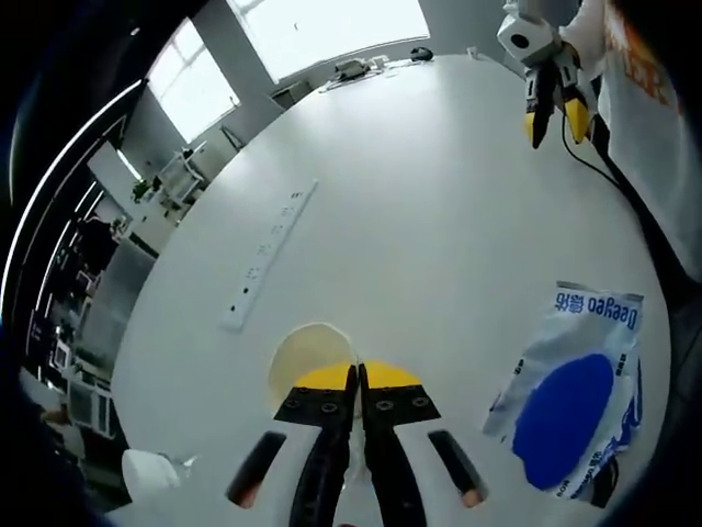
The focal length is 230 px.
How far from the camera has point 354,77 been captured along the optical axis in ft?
3.58

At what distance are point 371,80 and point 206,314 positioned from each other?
3.869 ft

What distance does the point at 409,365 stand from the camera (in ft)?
0.60

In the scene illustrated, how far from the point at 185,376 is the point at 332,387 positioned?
332 mm

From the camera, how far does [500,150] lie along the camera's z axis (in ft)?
0.98

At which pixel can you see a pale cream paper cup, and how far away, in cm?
[308, 355], 13.0 cm

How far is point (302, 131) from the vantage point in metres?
0.65

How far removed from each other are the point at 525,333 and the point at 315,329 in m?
0.18

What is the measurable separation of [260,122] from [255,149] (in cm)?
59.8

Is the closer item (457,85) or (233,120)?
(457,85)

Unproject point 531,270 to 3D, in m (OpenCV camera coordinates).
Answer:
(0.175, 0.010, 0.186)

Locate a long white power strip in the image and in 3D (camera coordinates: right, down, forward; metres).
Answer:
(269, 255), at (-0.133, -0.008, 0.332)

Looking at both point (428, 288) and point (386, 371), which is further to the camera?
point (428, 288)

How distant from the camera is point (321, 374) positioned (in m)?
0.10

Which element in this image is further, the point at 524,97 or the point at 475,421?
the point at 524,97

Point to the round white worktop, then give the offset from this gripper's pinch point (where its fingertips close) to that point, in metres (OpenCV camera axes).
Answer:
[439,242], offset (0.093, -0.071, 0.121)

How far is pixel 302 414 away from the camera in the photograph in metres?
0.07

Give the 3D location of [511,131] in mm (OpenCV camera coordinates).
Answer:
(299, -252, 324)

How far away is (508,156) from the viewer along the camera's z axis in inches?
11.31

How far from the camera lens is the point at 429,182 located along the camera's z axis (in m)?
0.31
